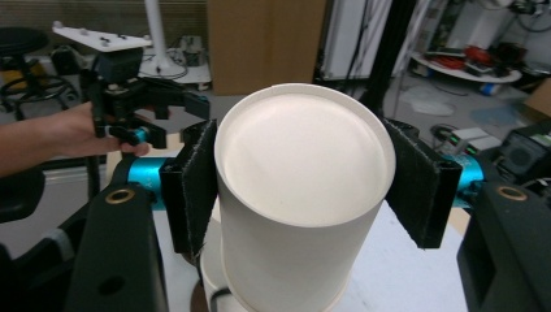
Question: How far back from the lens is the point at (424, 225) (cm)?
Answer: About 8.0 cm.

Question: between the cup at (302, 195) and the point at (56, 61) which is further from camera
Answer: The point at (56, 61).

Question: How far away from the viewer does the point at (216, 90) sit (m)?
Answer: About 1.943 m.

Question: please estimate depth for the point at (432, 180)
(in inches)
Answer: About 3.0 in.

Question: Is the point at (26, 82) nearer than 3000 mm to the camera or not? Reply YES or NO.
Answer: YES.

